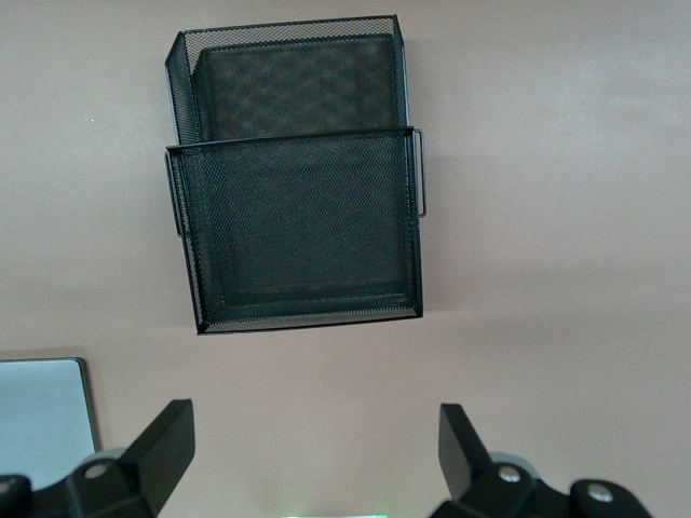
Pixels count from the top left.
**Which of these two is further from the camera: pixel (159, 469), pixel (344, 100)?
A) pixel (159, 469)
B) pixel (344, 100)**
B

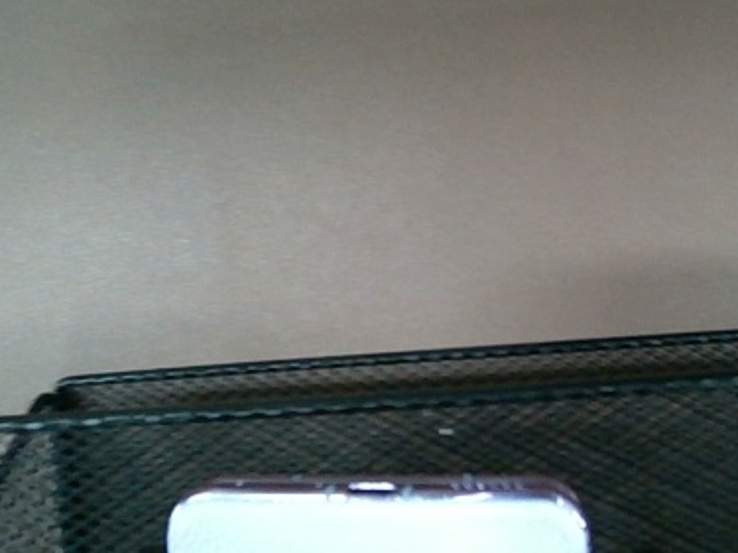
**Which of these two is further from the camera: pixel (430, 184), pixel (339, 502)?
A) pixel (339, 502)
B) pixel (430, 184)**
B

